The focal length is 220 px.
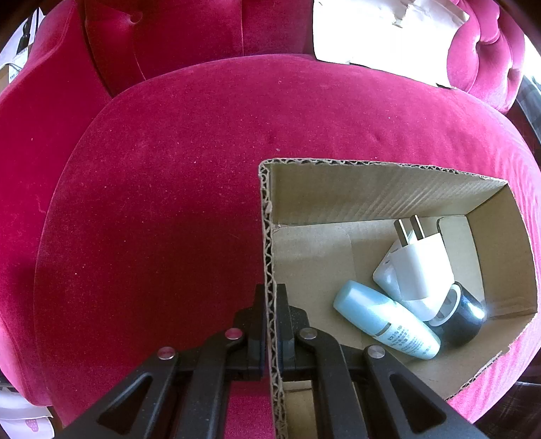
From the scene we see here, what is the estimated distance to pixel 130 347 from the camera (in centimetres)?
11.2

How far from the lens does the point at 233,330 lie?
0.261ft

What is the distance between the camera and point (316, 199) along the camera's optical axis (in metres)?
0.119

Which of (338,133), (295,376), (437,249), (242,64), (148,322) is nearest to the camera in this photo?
(295,376)

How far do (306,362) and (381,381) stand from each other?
2.9 cm

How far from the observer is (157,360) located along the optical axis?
5.9 cm

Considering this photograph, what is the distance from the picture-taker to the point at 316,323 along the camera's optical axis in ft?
0.399

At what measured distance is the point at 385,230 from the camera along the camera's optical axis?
14.7 centimetres

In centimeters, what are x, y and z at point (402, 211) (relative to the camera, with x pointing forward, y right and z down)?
(13.7, 9.6, -0.7)

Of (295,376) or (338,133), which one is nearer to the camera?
(295,376)

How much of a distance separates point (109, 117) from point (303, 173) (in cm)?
31.3

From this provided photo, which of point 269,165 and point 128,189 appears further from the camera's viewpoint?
point 128,189

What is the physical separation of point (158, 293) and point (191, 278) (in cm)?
2.8

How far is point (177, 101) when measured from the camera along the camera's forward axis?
0.223 meters

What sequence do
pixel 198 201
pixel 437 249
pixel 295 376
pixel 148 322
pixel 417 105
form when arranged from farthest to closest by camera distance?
1. pixel 417 105
2. pixel 198 201
3. pixel 148 322
4. pixel 437 249
5. pixel 295 376

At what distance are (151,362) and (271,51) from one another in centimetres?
41.3

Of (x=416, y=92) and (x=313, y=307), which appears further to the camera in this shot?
(x=416, y=92)

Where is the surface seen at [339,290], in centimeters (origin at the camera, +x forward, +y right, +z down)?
(13.0, 4.5, 4.5)

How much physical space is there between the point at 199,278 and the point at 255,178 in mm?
86

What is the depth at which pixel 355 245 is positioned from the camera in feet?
0.467

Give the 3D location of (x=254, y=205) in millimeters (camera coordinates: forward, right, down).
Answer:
(158, -11, -10)

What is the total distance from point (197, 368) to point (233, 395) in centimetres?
7.5

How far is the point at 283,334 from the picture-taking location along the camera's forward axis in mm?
77
